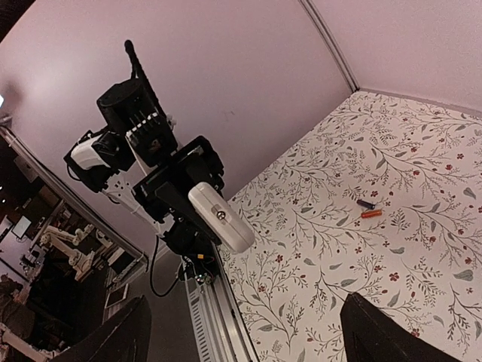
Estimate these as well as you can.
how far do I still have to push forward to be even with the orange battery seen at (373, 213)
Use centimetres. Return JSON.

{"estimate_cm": 32.6}

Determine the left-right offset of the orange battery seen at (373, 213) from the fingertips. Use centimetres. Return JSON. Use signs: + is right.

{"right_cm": 26.0}

